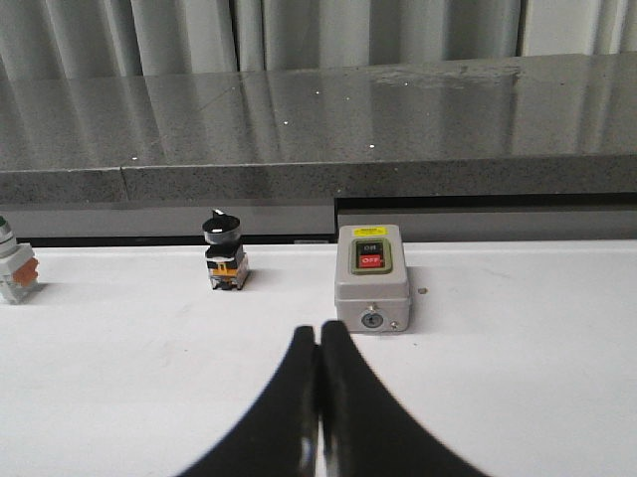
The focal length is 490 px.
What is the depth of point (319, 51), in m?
1.11
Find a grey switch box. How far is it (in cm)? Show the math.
Location: (372, 300)
Edge pixels: (335, 278), (407, 278)
Apparent size = 407 - 335 = 72 px
Physical size ≈ 5.5 cm
Depth = focal length × physical size / apparent size = 490 × 5.5 / 72 = 37.4 cm
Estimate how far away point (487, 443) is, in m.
0.30
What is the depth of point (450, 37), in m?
1.05
